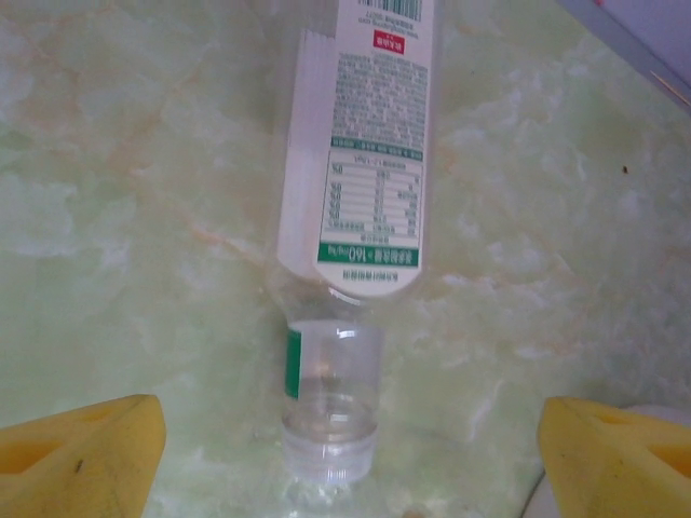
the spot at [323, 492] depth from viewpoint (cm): 21.3
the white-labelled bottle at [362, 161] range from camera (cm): 14.7
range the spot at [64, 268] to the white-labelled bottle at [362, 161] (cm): 12.7
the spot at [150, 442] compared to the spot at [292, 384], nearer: spot at [150, 442]
